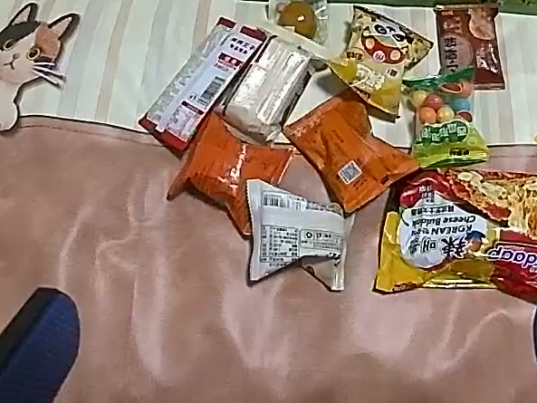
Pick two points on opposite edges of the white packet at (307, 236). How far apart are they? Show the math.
Real size ≈ 7.6 cm
Edges: (251, 231), (347, 240)
Apparent size = √((347 − 251)² + (240 − 231)²) = 96 px
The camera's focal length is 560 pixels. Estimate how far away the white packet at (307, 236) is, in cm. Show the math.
Distance = focal length × real size / apparent size = 560 × 7.6 / 96 = 44.3 cm
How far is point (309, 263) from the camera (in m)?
0.43
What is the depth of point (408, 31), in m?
0.51
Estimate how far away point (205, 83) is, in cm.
49.1
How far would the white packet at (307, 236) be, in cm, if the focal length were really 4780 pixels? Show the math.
Distance = focal length × real size / apparent size = 4780 × 7.6 / 96 = 378.4 cm
